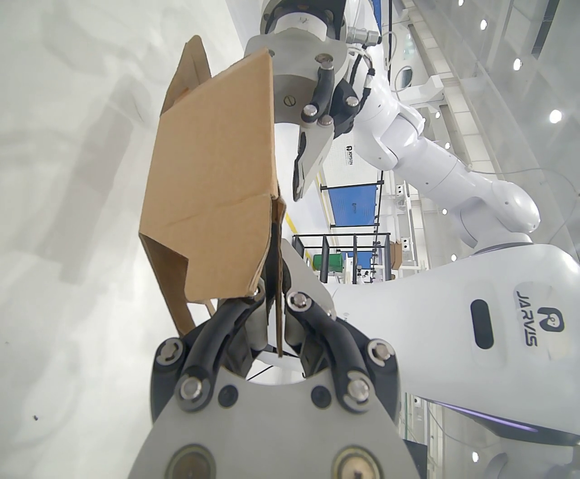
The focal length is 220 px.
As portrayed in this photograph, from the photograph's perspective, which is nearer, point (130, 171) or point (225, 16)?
point (130, 171)

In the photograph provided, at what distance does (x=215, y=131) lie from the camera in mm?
114

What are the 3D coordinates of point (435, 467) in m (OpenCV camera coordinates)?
(2.915, 4.136, 3.542)

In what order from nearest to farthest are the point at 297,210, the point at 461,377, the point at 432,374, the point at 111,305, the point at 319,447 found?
the point at 319,447, the point at 111,305, the point at 461,377, the point at 432,374, the point at 297,210

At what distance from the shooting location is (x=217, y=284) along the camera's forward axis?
0.303ft

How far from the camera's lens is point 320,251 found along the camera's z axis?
129.44 inches

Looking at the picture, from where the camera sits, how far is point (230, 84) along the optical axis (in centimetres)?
11.7

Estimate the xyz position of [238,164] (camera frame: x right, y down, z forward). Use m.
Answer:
(-0.019, -0.037, 0.103)

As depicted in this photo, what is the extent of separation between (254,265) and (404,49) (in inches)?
270.01

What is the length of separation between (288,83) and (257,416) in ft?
0.55

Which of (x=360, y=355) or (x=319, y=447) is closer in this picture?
(x=319, y=447)

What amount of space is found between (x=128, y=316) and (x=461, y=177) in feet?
1.98

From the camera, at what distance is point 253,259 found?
0.290 ft

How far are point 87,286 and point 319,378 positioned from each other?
217 mm

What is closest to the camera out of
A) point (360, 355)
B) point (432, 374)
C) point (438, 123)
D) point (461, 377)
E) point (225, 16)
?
point (360, 355)

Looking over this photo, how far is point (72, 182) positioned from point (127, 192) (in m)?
0.05

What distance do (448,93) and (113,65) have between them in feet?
21.25

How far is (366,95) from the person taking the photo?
0.20m

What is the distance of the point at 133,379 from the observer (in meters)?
0.22

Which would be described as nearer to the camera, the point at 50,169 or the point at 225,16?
the point at 50,169

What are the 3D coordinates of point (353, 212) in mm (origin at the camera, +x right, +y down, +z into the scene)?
(1467, -594, 4162)

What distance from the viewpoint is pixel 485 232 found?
1.374ft

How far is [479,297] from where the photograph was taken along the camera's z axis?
311mm
